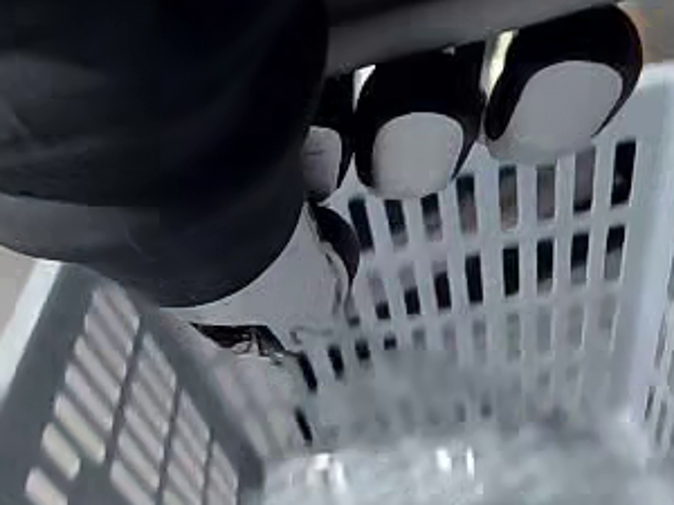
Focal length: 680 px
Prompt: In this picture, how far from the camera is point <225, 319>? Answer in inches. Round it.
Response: 4 in

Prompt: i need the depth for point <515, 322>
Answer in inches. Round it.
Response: 13 in

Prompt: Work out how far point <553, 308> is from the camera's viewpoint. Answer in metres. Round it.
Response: 0.33 m

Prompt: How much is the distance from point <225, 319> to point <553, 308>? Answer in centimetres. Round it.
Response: 26 cm

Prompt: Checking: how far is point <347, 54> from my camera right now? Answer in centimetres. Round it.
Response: 7 cm

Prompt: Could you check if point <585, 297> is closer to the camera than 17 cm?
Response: no

